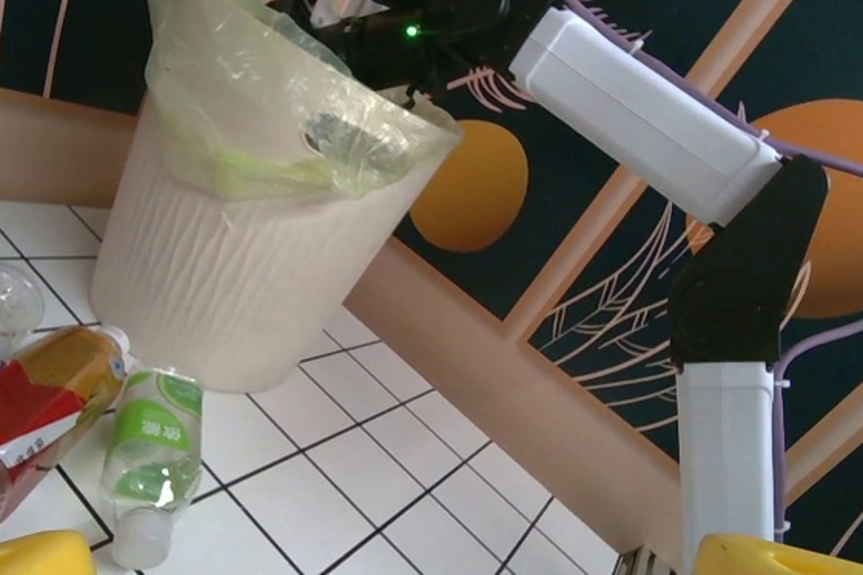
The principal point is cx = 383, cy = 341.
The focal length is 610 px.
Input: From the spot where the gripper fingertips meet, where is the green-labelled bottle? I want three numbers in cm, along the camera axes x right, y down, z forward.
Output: [-14.9, 3.4, 30.1]
